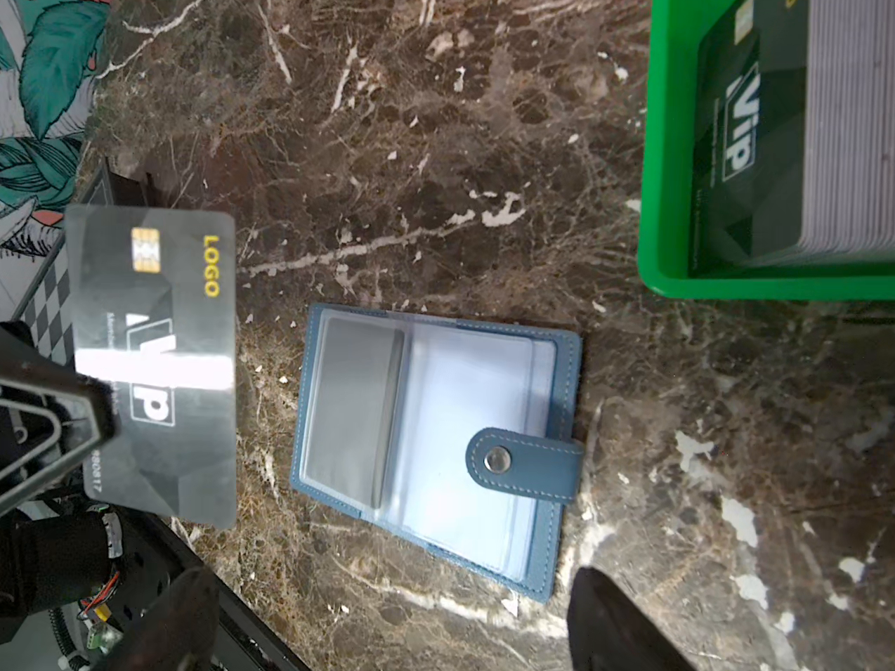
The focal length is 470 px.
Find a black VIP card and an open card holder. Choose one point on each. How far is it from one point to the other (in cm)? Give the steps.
Black VIP card: pixel (164, 296), depth ≈ 13.1 cm
Open card holder: pixel (448, 400), depth ≈ 21.8 cm
Difference in the image plane ≈ 9.8 cm
Depth difference = 21.8 − 13.1 = 8.7 cm
Straight-line distance = √(difference in the image plane² + depth difference²) = √(9.8² + 8.7²) = 13.1 cm
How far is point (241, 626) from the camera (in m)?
0.302
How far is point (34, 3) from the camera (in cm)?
53.2
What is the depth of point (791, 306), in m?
0.157
